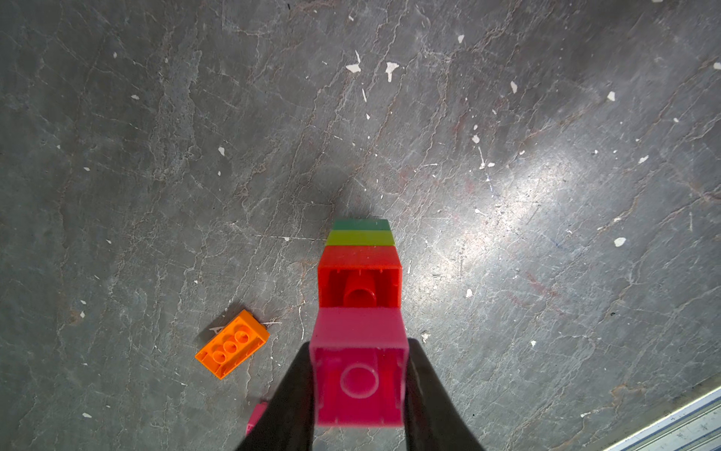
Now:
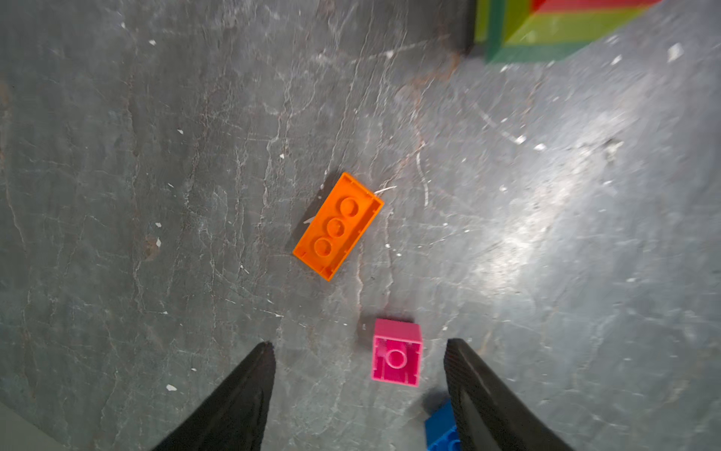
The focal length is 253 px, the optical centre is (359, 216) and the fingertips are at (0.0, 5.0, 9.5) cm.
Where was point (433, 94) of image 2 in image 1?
[315, 273]
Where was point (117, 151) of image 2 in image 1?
[47, 239]
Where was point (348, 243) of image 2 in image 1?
[238, 358]
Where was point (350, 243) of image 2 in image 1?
[239, 359]
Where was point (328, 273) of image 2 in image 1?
[221, 374]
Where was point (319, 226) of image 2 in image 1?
[219, 341]
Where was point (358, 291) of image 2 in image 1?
[247, 381]
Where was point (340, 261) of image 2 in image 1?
[230, 368]
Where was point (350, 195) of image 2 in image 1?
[243, 328]
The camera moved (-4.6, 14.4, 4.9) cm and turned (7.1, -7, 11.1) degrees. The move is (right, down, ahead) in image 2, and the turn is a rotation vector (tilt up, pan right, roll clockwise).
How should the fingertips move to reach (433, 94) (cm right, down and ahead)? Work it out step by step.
Same point in image 1: (315, 273)
Lens distortion: small
Corrected for the turn = (315, 273) rotated by (-7.1, 7, -11.1) degrees = (360, 311)
Disparity in y = 311 − 94 = 217 px
Pixels from centre = 311 − 216 = 95 px
Depth = (focal length × move down − pixels from centre × move ahead) ÷ disparity = (253 × 14.4 − 95 × 4.9) ÷ 217 = (3643.2 − 465.5) ÷ 217 = 3177.7 ÷ 217 = 14.6 cm
Right of the camera ≈ 4.3 cm
Down from the camera ≈ -6.6 cm
From the fingertips = (right, down, depth) − fingertips = (4.3, -6.6, 14.6) − (0.0, 5.0, 9.5) = (4.3, -11.6, 5.1) cm
Between the fingers? no
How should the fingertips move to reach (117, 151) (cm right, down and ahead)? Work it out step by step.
Same point in image 1: (47, 239)
Lens distortion: small
Corrected for the turn = (47, 239) rotated by (-7.1, 7, -11.1) degrees = (119, 318)
Disparity in y = 318 − 151 = 167 px
Pixels from centre = 318 − 216 = 102 px
Depth = (focal length × move down − pixels from centre × move ahead) ÷ disparity = (253 × 14.4 − 102 × 4.9) ÷ 167 = (3643.2 − 499.8) ÷ 167 = 3143.4 ÷ 167 = 18.8 cm
Right of the camera ≈ -18.1 cm
Down from the camera ≈ -4.5 cm
From the fingertips = (right, down, depth) − fingertips = (-18.1, -4.5, 18.8) − (0.0, 5.0, 9.5) = (-18.1, -9.5, 9.3) cm
Between the fingers? no
